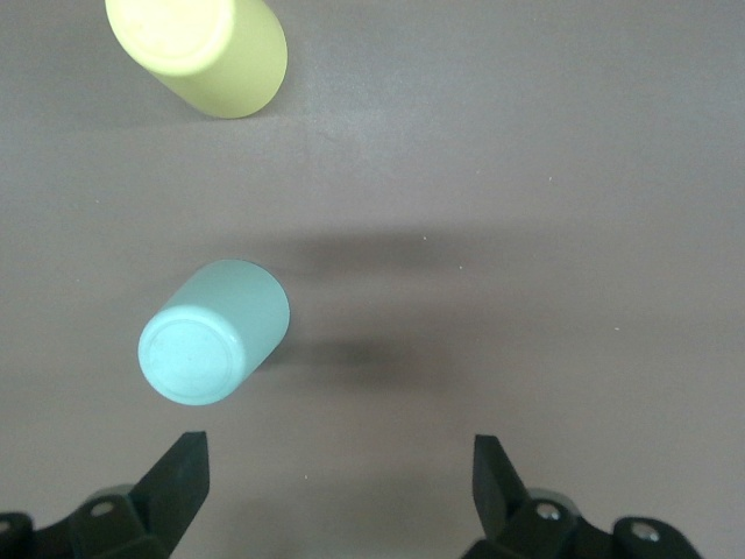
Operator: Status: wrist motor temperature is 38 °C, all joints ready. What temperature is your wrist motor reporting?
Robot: 38 °C
Operator: If the end effector wanted to touch the pale green cup seen at 212,332, how should it shift along each of its own axes?
Robot: 7.1 cm left, 2.6 cm up, 6.8 cm forward
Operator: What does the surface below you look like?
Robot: Plain, smooth and grey
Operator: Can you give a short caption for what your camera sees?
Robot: Two pastel cup-like objects stand on a plain surface beyond a pair of black gripper fingers.
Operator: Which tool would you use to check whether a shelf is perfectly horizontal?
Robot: A spirit level
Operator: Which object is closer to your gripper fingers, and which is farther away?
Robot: The light blue cup-like object is closer to the fingers, and the yellow-green one is farther away.
